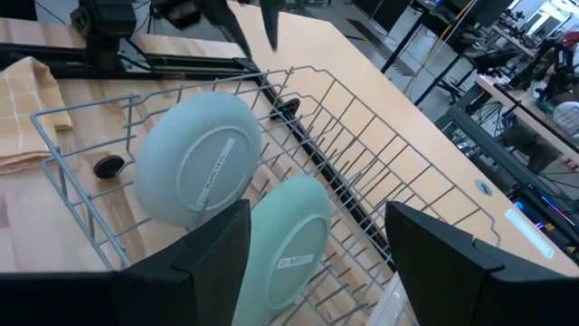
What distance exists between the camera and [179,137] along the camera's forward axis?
0.332 metres

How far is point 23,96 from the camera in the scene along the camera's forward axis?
0.447 metres

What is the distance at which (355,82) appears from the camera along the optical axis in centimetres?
117.0

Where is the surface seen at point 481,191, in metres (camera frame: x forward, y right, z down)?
(1.027, 0.662, 0.095)

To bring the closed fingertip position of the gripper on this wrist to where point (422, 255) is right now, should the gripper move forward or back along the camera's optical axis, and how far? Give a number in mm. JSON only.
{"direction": "back", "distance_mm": 29}

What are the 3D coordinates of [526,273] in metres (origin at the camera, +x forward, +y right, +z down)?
(0.058, 0.046, 0.022)

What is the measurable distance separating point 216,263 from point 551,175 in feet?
10.235

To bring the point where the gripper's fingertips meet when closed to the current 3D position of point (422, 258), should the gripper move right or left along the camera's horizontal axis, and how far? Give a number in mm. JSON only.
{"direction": "right", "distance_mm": 25}

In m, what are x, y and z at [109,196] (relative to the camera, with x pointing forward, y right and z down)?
(0.442, -0.281, 0.049)

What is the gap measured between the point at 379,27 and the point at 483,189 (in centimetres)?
463.9

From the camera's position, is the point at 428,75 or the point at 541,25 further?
the point at 541,25

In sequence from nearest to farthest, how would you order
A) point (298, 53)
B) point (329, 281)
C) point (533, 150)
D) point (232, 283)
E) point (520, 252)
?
point (232, 283), point (329, 281), point (520, 252), point (298, 53), point (533, 150)

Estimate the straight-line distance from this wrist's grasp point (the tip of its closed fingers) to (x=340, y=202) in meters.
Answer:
0.561

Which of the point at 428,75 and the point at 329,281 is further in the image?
the point at 428,75

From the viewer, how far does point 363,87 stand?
46.43 inches

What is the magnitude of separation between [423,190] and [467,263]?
86.3cm

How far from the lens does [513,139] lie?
2408 millimetres

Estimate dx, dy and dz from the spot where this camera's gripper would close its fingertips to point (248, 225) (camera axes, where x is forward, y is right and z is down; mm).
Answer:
(-12, -26, 2)

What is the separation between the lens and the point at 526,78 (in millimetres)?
2402

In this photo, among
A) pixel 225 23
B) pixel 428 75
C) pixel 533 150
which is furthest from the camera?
pixel 428 75

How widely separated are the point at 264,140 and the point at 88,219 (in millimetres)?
378

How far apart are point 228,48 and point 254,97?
0.213 metres

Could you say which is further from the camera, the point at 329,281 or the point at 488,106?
the point at 488,106

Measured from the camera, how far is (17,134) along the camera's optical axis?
0.422 metres

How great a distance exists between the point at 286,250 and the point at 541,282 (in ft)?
0.923

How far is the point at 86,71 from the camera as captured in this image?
1.831 feet

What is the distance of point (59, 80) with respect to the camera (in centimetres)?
53.5
